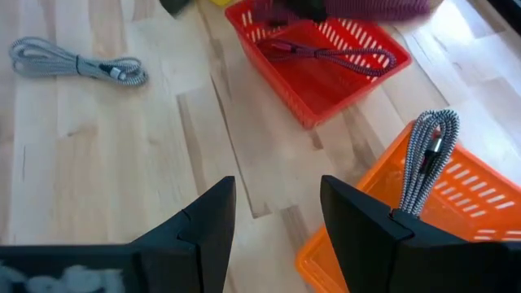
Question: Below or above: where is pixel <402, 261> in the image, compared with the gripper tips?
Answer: Below

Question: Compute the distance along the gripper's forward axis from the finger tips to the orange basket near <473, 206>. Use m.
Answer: 0.090 m

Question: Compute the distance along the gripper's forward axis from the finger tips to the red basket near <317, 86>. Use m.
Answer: 0.197 m

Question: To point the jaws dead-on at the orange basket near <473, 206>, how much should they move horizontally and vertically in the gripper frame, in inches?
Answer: 6.6 in to the right, then 2.7 in down

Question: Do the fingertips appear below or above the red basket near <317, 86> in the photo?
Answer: Below

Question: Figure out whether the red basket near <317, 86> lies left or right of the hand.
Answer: Right

